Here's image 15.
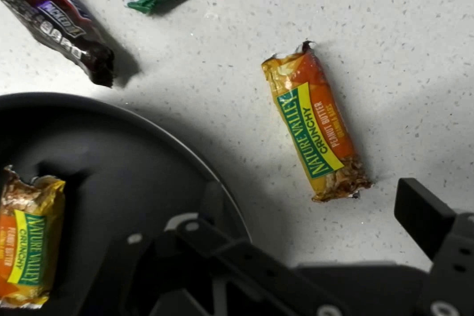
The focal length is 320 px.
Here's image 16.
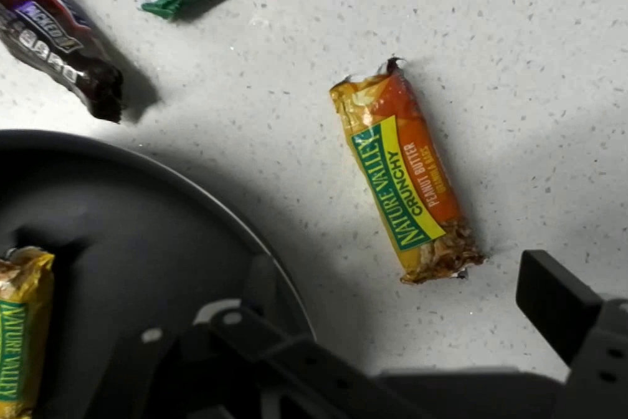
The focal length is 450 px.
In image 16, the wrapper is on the right.
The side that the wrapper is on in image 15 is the right.
